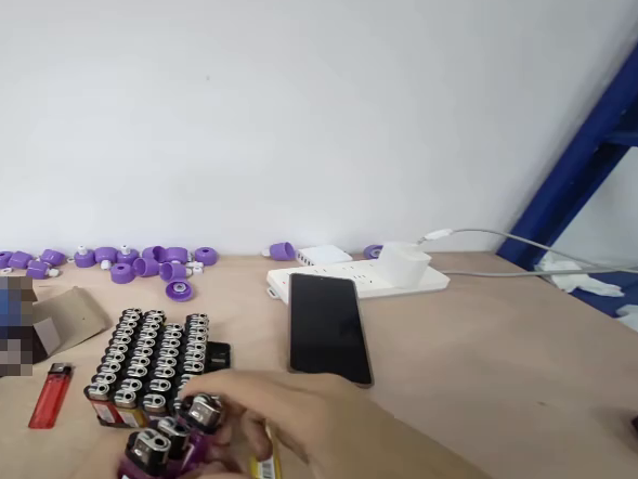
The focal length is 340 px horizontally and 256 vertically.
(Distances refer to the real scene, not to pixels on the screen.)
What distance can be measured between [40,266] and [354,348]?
0.451 meters

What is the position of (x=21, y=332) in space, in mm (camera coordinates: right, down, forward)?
(-299, 143, 280)

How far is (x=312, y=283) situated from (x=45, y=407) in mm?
358

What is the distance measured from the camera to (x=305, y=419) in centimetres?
17.3

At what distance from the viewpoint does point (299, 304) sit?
1.511 ft

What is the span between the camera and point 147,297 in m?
0.455

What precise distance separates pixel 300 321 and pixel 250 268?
16.7cm

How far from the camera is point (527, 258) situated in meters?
0.768

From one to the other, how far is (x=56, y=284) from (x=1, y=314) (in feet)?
0.506

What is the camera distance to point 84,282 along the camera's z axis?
1.457 ft

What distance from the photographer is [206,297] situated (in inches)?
18.92

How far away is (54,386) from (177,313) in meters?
0.181

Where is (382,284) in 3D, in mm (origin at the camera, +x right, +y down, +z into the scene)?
(74, 78, 559)

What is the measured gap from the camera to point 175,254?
0.523 m

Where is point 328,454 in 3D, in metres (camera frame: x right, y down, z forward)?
(0.001, 0.118, 0.168)

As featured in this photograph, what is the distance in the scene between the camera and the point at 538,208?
0.692 metres

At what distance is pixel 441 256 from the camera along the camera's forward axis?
0.721 m
